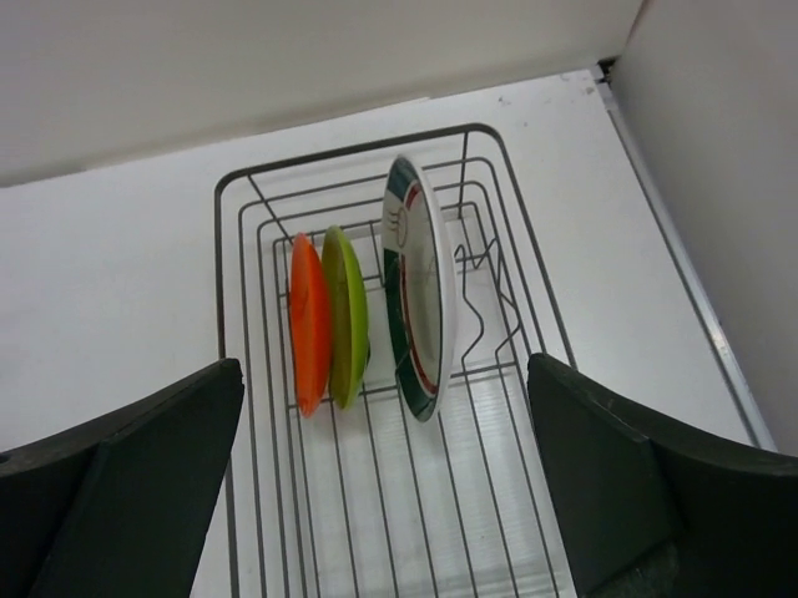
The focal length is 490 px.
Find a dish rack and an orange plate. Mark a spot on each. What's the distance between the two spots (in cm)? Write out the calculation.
Dish rack: pixel (358, 501), depth: about 42.2 cm
Orange plate: pixel (312, 330), depth: about 34.1 cm
Offset across the image: about 15.4 cm
Depth offset = 42.2 - 34.1 = 8.1 cm
Straight-line distance = sqrt(offset across the image^2 + depth offset^2) = sqrt(15.4^2 + 8.1^2) = 17.4 cm
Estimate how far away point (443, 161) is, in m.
0.55
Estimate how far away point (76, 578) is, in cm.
7.4
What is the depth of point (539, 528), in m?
0.40
